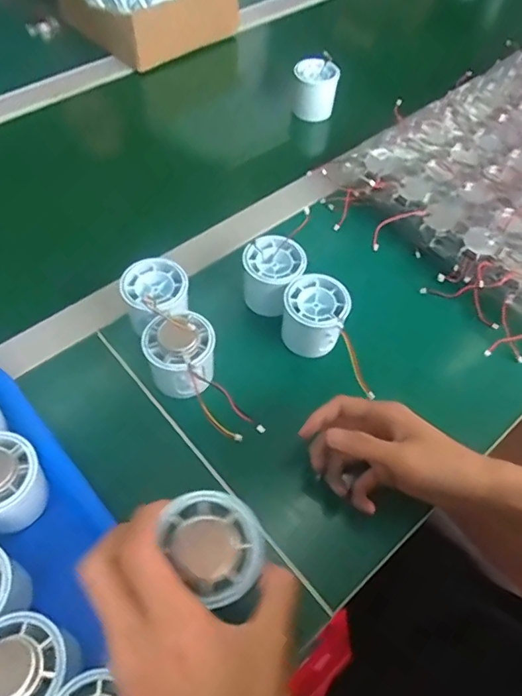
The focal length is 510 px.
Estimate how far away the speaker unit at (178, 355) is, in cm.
42.0
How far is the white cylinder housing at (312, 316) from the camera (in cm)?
45.1
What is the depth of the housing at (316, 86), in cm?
65.0
